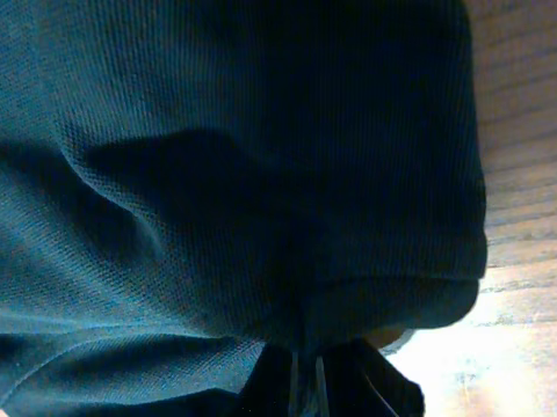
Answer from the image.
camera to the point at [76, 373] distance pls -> 14.1cm.
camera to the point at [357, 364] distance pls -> 7.1cm.
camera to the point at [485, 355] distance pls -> 10.6cm.
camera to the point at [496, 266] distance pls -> 9.1cm.
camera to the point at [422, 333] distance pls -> 10.7cm.
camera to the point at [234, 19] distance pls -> 7.3cm.
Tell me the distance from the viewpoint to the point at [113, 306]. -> 11.1cm.
